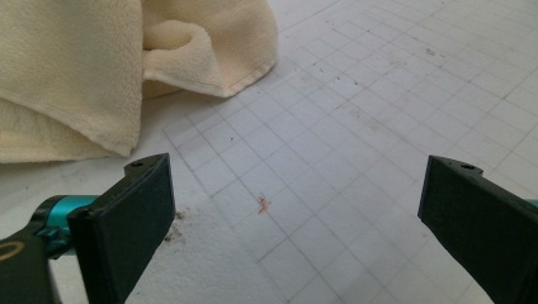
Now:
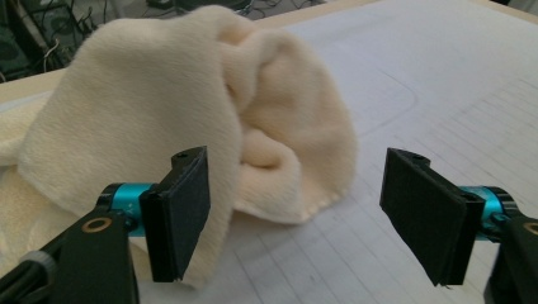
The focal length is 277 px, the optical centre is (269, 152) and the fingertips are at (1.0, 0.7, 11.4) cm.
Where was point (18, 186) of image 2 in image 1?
out of view
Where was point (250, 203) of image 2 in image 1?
[158, 71]
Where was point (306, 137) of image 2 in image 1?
[222, 19]
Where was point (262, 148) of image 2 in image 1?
[172, 29]
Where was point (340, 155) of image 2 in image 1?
[257, 31]
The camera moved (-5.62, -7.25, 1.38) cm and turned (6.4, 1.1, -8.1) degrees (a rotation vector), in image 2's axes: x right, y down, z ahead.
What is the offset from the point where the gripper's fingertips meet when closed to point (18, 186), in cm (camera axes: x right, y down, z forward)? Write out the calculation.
Same point in image 1: out of view, so can't triangulate
Estimated depth ≈ 19.7 cm
Right of the camera ≈ -18.1 cm
Down from the camera ≈ 2.5 cm
Offset = (right, down, depth) − fingertips = (-18.1, 2.5, 19.7) − (1.0, 0.7, 11.4) = (-19.1, 1.8, 8.3) cm
Would closing now pinch that exact spot? no
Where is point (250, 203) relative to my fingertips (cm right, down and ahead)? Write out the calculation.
Same point in image 1: (158, 71)
Lens distortion: small
With the camera's turn undone = (158, 71) rotated by (-6.4, -1.1, 8.1) degrees = (165, 88)
Parallax in y = 88 − 203 = -115 px
Pixels from centre = 88 − 152 = -64 px
Depth = (focal length × move down − pixels from centre × move ahead) ÷ parallax = (277 × (-7.25) − (-64) × 1.38) ÷ (-115) = (-2008.25 − (-88.32)) ÷ (-115) = -1919.93 ÷ (-115) = 16.7 cm
Right of the camera = (x − centre x) × depth ÷ focal length = (250 − 269) × 16.7 ÷ 277 = -1.1 cm
Down from the camera = (y − centre y) × depth ÷ focal length = (203 − 152) × 16.7 ÷ 277 = 3.1 cm
Offset = (right, down, depth) − fingertips = (-1.1, 3.1, 16.7) − (1.0, 0.7, 11.4) = (-2.1, 2.4, 5.3) cm
Would closing now pinch that exact spot? no
